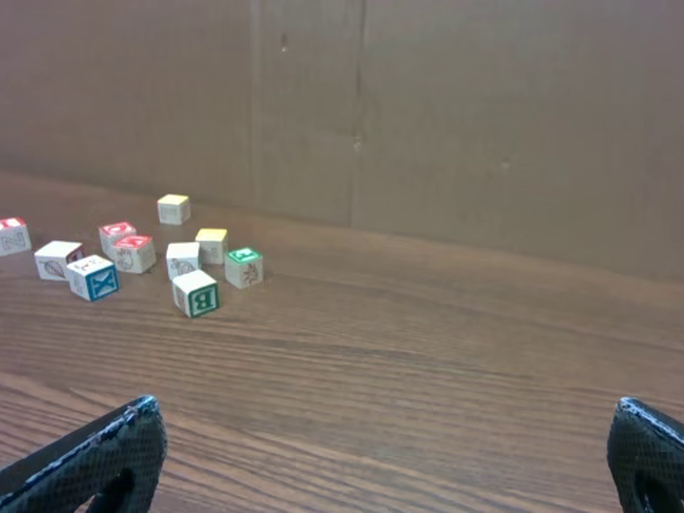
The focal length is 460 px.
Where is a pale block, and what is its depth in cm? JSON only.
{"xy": [60, 251], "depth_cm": 45.5}
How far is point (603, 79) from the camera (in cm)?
51.2
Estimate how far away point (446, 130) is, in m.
0.57
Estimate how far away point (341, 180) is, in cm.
62.9
